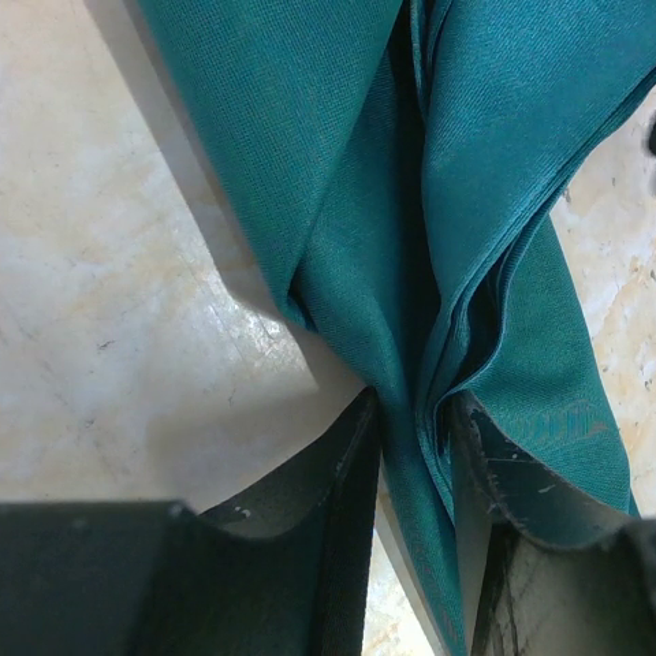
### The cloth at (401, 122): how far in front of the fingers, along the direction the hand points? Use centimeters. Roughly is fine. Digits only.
5

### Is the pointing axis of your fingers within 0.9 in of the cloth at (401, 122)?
no

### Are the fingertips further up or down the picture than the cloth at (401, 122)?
down

